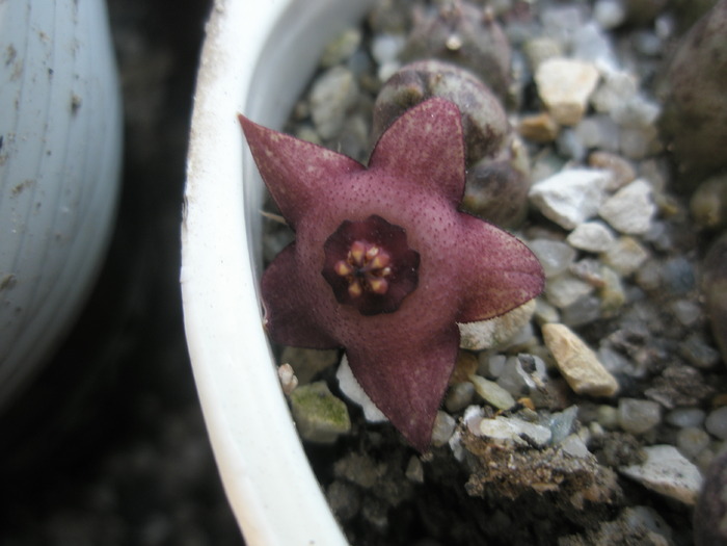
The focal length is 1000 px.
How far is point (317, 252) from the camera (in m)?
0.076
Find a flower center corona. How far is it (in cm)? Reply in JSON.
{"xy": [371, 265], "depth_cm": 7.3}
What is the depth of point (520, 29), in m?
0.103
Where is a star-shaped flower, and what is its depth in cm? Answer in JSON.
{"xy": [386, 258], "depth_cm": 7.4}
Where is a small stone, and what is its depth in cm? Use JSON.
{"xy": [667, 473], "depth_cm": 8.0}
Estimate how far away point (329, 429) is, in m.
0.084
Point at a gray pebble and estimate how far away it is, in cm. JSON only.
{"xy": [332, 100], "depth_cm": 9.8}
